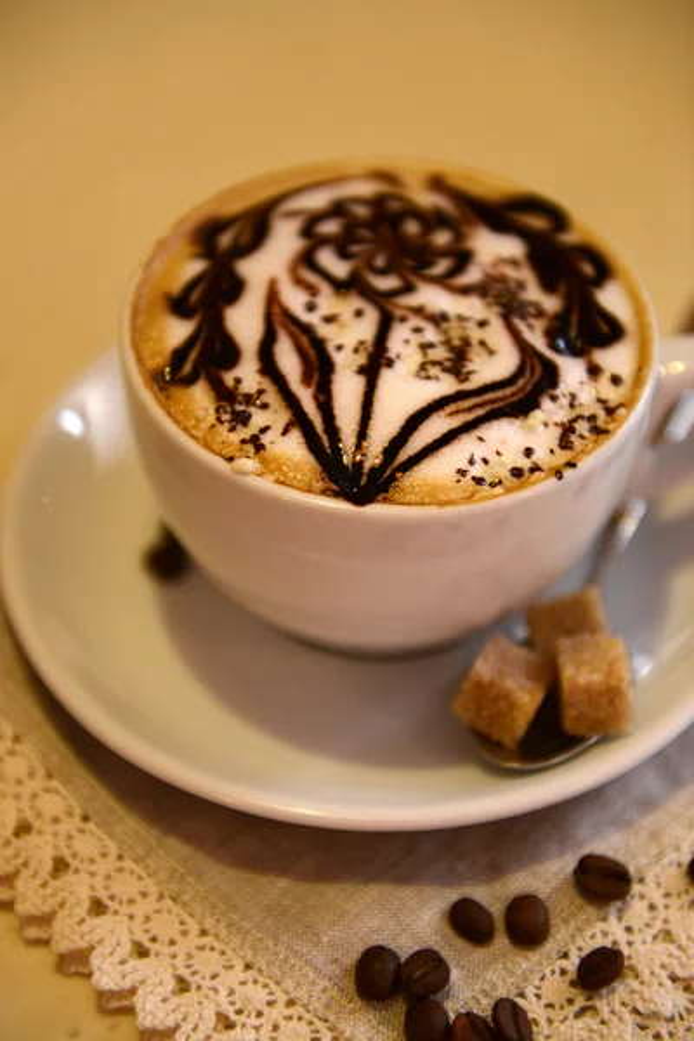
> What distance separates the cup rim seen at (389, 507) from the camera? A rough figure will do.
The cup rim seen at (389, 507) lies at roughly 24cm from the camera.
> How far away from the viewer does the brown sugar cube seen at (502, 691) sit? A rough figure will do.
From the viewpoint of this photo, the brown sugar cube seen at (502, 691) is 26cm away.
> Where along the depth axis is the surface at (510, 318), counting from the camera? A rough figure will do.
The surface at (510, 318) appears at a camera distance of 28cm.
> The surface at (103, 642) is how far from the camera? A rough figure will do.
The camera's distance to the surface at (103, 642) comes out to 29cm.
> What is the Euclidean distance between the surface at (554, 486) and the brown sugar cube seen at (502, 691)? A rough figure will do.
The vector from the surface at (554, 486) to the brown sugar cube seen at (502, 691) has a length of 4cm.
